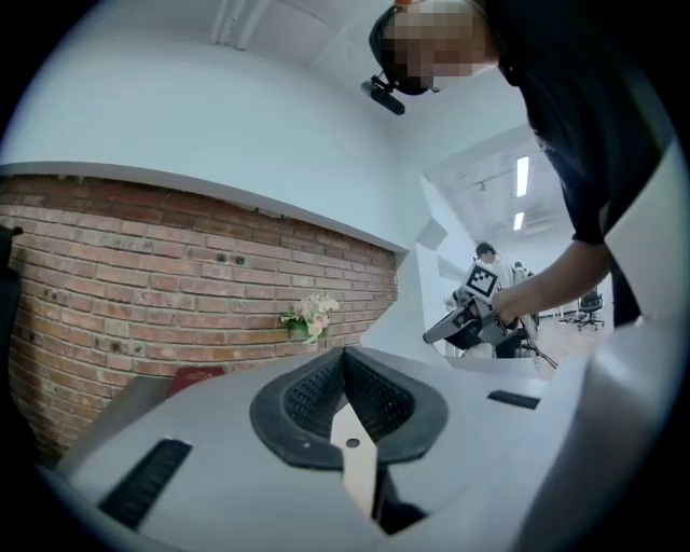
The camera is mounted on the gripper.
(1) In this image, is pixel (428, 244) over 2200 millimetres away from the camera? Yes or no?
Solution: no
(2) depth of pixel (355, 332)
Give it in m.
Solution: about 0.893 metres
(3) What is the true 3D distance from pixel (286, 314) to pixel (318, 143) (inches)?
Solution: about 36.7 inches
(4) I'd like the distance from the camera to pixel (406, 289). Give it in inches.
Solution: about 46.9 inches
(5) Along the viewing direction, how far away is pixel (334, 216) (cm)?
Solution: about 76.5 centimetres
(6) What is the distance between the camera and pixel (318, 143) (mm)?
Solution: about 783 millimetres
